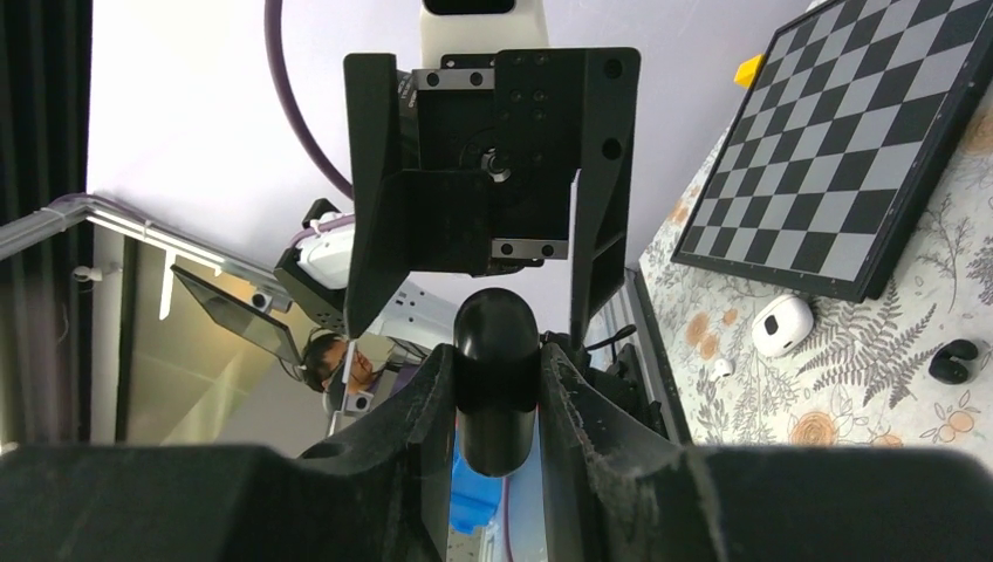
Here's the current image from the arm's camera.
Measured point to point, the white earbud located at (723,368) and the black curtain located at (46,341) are 3.356 m apart.
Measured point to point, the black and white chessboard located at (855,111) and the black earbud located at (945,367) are 0.246 m apart.
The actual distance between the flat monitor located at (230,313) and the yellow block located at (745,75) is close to 0.914 m.
